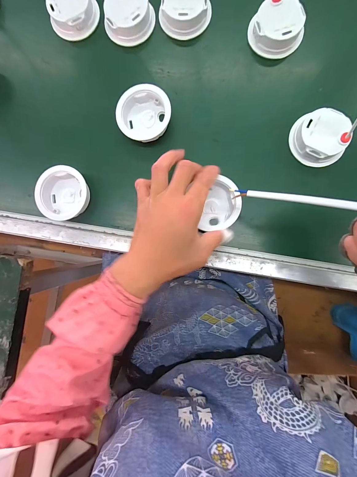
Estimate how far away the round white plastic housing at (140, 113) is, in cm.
29.4
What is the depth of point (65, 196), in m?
0.283
